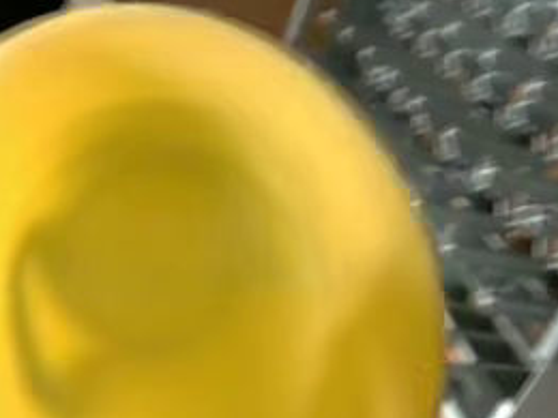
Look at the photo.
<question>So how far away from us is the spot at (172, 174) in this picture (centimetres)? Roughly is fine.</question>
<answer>Depth: 13 cm.</answer>
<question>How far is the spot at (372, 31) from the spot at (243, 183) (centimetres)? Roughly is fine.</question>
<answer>55 cm</answer>
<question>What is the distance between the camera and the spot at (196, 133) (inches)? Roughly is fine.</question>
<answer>It's 5 in away.</answer>
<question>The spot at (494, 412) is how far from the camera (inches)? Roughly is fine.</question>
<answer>Depth: 14 in.</answer>
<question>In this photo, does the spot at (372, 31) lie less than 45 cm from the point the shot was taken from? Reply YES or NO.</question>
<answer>NO</answer>
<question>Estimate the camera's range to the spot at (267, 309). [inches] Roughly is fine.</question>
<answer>Around 5 in.</answer>
